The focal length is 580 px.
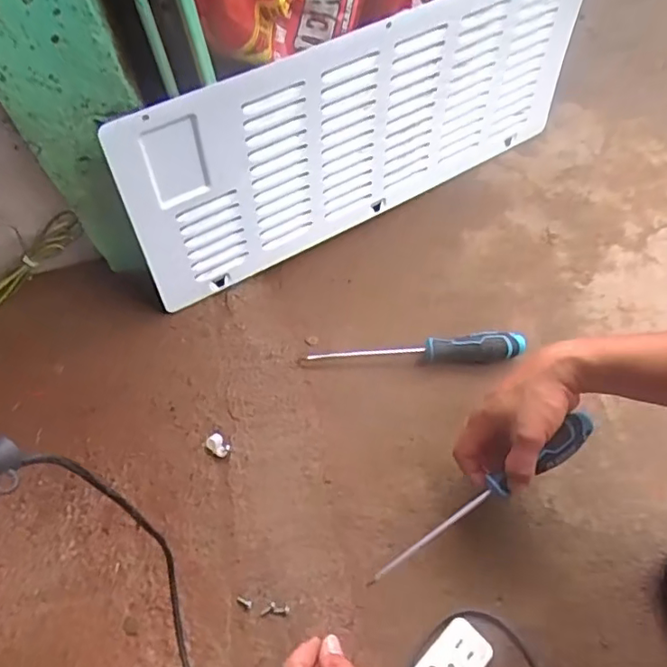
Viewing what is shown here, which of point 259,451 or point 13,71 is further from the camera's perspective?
point 259,451

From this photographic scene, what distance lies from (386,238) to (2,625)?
0.60m

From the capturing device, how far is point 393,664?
558mm

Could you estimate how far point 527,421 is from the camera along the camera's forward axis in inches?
20.66

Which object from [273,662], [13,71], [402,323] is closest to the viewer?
[13,71]

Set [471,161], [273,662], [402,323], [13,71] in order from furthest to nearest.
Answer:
[471,161] → [402,323] → [273,662] → [13,71]

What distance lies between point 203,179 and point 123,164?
92 millimetres

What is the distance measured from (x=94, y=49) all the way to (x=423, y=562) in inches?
21.86

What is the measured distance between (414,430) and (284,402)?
150 mm

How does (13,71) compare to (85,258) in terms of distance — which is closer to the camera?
(13,71)

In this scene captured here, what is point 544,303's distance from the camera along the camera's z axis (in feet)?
2.46

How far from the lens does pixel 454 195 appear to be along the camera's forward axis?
80.9 centimetres

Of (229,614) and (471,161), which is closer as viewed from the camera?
(229,614)

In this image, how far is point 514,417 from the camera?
20.97 inches

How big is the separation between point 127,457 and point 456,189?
0.55m

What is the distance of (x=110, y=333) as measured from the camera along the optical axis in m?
0.69

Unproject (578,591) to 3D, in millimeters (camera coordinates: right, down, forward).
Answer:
(239, 253, 595)

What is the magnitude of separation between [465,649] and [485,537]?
108 millimetres

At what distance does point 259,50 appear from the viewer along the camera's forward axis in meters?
0.57

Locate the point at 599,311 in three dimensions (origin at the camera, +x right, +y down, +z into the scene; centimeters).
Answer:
(32.7, -2.7, 73.7)

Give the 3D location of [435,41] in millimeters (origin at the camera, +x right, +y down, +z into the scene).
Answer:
(109, -315, 627)

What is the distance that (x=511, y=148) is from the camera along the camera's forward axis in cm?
85.1

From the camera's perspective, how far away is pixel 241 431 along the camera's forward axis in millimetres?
634
